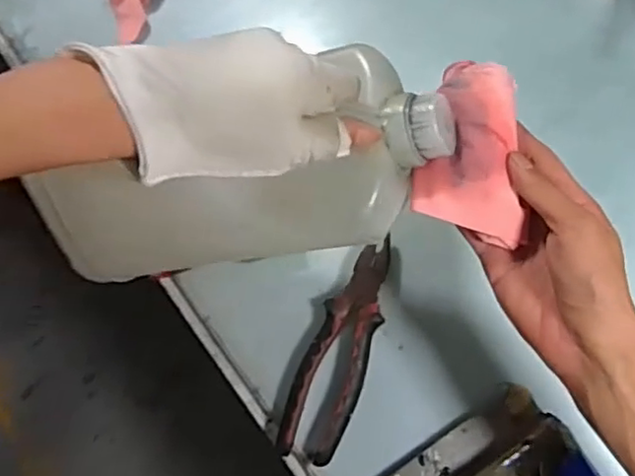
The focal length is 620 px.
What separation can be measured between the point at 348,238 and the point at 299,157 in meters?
0.072

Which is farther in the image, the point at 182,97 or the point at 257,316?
the point at 257,316

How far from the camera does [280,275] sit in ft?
1.970

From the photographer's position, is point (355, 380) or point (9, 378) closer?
point (355, 380)

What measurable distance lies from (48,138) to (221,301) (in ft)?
1.020

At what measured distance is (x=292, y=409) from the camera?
21.29 inches

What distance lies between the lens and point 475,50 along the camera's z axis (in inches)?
25.91

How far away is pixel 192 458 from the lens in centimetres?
136.6

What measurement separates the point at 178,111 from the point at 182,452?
1171mm

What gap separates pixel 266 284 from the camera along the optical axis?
60.2 cm

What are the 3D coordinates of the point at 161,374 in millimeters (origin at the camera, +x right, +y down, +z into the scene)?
(-294, 266, 1410)

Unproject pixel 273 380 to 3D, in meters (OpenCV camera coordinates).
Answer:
(-0.031, 0.120, 0.575)

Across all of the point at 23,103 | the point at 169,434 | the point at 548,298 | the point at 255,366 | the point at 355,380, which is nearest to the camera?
the point at 23,103

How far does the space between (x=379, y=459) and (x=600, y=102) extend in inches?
16.09

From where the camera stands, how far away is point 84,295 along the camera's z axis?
1.442 metres

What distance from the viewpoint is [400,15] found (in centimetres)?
67.1

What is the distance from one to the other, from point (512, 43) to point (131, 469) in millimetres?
1138

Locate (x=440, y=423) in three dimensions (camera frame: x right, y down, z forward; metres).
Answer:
(0.107, 0.157, 0.540)

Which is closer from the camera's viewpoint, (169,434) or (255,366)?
(255,366)

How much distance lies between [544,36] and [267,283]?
387mm

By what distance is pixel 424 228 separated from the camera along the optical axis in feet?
1.869

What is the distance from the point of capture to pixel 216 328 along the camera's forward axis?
601mm

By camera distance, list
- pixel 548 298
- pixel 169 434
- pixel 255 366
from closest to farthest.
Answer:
pixel 548 298
pixel 255 366
pixel 169 434
